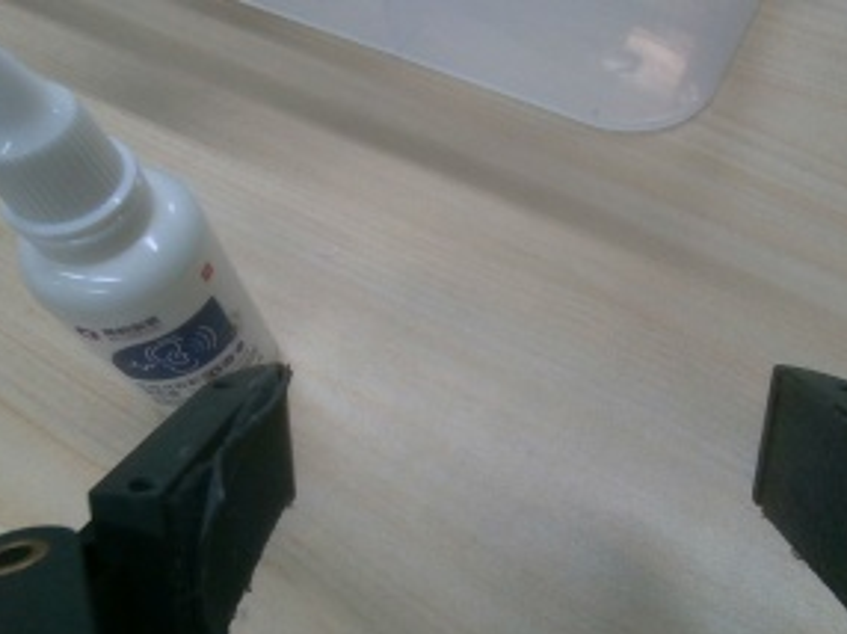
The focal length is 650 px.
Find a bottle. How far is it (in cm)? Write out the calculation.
Pixel: (119, 253)
Endpoints: (18, 251), (160, 171)
Apparent size = √((160 − 18)² + (251 − 171)²) = 163 px
Actual size ≈ 2.4 cm
Depth = focal length × actual size ÷ apparent size = 650 × 2.4 ÷ 163 = 9.6 cm
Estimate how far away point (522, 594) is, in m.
0.125
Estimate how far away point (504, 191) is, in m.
0.172
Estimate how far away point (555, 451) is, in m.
0.138
